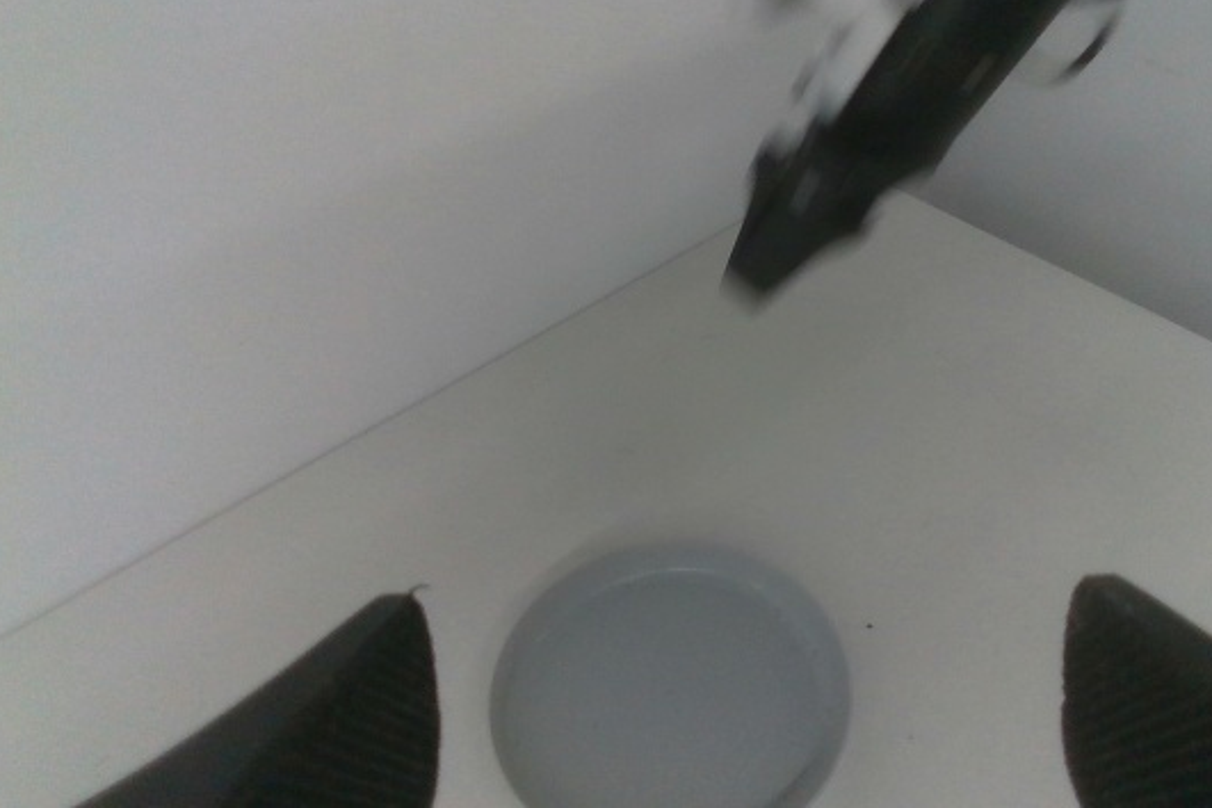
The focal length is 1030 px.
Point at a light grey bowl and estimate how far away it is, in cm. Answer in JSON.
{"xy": [672, 690], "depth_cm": 57.5}
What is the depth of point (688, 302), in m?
0.822
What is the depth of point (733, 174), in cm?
85.7
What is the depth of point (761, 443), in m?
0.706
